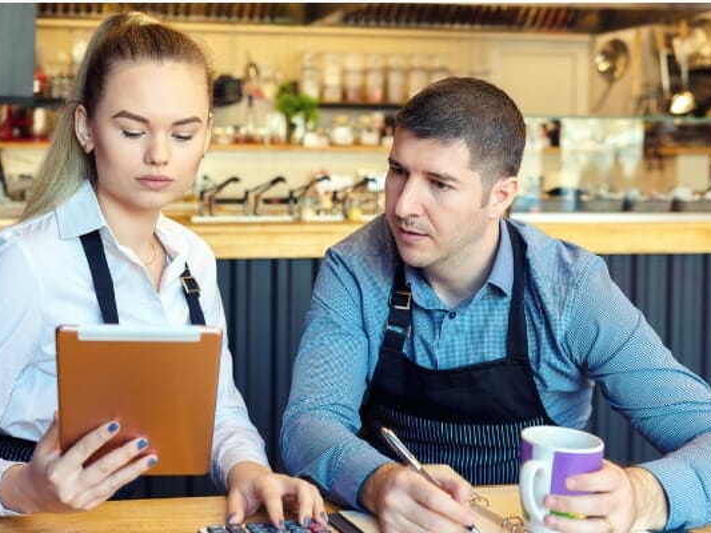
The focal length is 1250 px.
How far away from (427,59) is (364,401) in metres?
5.72

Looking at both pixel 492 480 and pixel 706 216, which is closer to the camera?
pixel 492 480

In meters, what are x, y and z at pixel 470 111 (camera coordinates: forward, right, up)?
(2.01, 0.18, 0.25)

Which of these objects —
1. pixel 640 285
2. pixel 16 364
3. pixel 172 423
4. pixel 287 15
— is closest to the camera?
pixel 172 423

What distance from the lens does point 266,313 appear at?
3.83m

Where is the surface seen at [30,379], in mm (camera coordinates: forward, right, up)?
(1879, -485, -168)

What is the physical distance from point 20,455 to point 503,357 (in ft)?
2.56

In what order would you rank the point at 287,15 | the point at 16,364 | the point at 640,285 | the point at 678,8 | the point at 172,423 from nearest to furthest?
1. the point at 172,423
2. the point at 16,364
3. the point at 640,285
4. the point at 678,8
5. the point at 287,15

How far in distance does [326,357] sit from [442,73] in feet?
19.2

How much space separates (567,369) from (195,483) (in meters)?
1.80

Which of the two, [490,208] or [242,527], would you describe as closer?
[242,527]

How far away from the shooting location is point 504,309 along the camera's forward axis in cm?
209

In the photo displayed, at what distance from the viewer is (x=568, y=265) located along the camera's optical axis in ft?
6.86

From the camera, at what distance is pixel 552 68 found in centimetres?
812

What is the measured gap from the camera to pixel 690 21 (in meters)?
7.82

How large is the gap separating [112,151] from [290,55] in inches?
234

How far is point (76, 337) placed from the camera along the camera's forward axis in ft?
4.37

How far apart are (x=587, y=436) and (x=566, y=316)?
583 mm

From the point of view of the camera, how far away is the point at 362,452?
1733mm

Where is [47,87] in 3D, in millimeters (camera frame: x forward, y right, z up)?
(6705, -1639, 955)

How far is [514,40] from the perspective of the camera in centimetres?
801

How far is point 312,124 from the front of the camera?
290 inches

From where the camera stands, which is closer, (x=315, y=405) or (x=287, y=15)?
(x=315, y=405)
